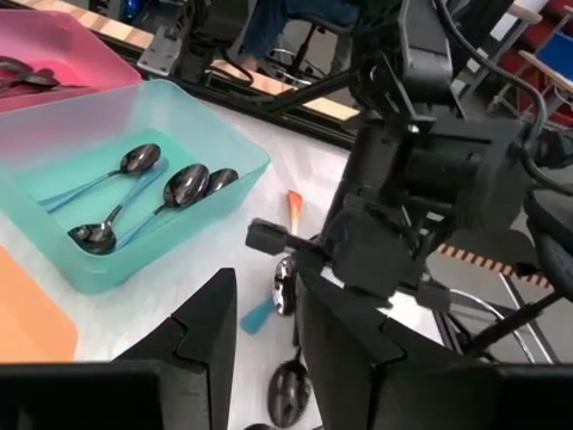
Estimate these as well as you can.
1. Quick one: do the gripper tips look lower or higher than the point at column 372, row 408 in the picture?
higher
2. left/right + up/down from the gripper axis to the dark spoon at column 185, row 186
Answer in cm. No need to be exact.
6 cm left, 6 cm down
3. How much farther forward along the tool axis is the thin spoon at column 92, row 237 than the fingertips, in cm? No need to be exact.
approximately 22 cm
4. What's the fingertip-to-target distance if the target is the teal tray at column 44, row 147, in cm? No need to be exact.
approximately 37 cm
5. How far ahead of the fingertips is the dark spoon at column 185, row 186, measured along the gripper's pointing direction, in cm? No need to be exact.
approximately 31 cm
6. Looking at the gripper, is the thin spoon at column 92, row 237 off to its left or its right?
left
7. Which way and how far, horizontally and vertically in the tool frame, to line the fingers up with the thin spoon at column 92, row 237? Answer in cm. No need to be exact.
14 cm left, 8 cm down
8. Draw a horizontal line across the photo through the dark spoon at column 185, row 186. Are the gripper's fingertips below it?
yes
